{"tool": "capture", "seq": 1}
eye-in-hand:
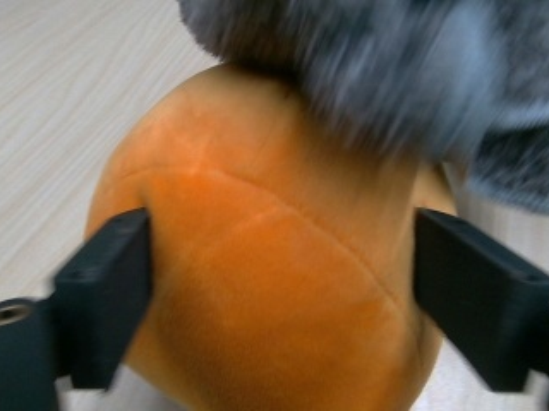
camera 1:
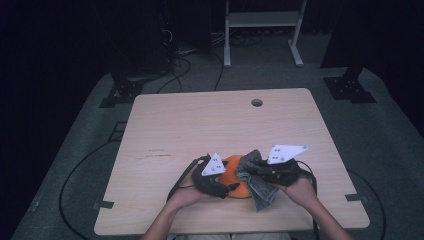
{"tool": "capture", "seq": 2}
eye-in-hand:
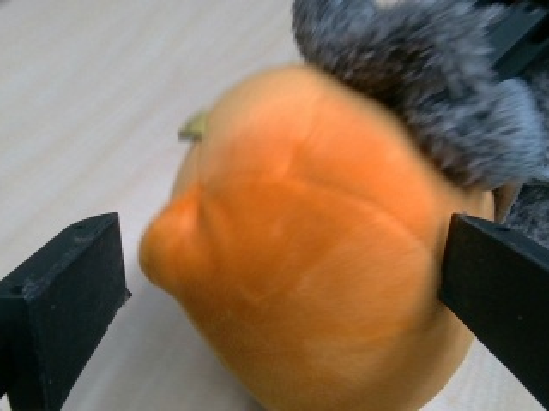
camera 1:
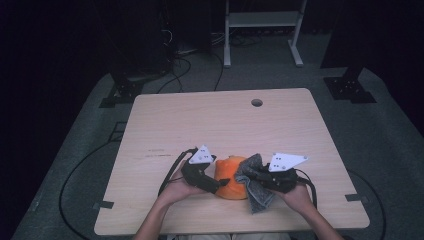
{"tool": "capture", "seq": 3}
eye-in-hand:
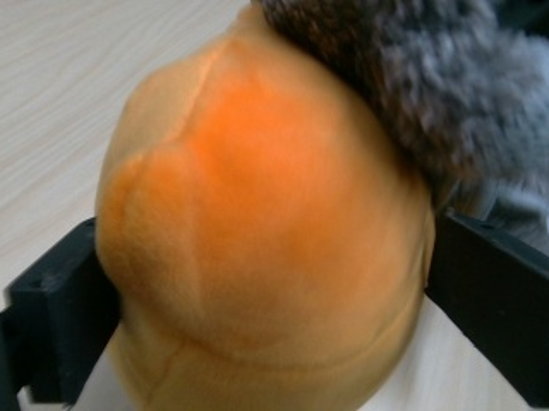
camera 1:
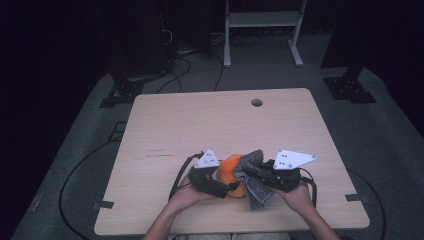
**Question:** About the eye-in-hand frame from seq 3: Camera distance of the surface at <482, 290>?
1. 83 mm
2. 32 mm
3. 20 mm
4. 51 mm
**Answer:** 1. 83 mm

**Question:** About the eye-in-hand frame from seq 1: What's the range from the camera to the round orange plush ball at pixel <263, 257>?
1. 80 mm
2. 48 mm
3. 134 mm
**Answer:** 1. 80 mm

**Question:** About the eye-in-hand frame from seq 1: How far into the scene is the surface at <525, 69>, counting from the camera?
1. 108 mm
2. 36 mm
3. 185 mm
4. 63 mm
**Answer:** 1. 108 mm

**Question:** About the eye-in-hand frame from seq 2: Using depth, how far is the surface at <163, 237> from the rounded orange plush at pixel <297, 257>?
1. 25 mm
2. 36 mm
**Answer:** 2. 36 mm

